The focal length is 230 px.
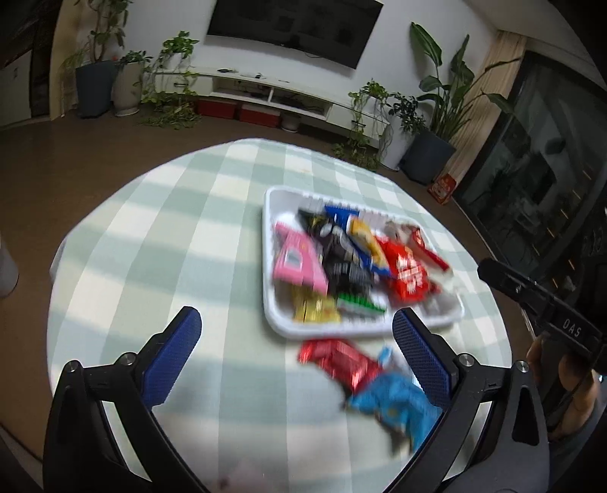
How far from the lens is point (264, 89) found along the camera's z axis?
5.743 feet

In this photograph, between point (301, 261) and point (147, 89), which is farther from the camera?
point (147, 89)

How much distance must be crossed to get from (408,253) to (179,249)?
11.60 inches

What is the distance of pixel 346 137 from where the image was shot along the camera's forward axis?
6.522 ft

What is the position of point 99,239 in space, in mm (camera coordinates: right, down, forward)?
(-231, -4, 203)

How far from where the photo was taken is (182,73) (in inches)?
54.46

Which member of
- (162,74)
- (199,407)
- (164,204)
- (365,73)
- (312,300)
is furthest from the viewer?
(365,73)

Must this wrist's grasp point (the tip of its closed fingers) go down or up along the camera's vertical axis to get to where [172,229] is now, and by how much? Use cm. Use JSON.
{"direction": "up", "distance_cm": 5.1}

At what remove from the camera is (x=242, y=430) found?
140 millimetres

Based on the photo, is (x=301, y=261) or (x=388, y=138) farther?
(x=388, y=138)

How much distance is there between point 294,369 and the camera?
19.2 centimetres

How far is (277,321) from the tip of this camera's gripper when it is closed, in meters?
0.065

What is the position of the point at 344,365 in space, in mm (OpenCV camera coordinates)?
(44, 113, 193)

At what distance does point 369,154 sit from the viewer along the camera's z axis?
2035 millimetres

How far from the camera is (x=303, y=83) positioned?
1.809 m

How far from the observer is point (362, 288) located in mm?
253

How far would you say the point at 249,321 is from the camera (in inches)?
8.40

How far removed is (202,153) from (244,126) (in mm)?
1686

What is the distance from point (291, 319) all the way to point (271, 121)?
6.755 ft

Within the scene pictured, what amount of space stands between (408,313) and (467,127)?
272.6 centimetres

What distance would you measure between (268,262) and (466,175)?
115.06 inches

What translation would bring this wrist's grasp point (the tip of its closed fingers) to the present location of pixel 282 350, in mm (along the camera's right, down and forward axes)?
(-13, 65, 72)

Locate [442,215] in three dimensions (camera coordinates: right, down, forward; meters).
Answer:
(1.358, -0.257, 1.873)

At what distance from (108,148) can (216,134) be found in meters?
0.848

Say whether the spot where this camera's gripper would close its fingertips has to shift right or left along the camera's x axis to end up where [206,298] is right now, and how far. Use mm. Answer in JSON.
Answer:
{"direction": "left", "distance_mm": 87}

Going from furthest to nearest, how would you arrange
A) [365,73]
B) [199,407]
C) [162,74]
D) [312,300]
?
[365,73] → [162,74] → [312,300] → [199,407]

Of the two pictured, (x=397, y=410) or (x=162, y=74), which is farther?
(x=162, y=74)
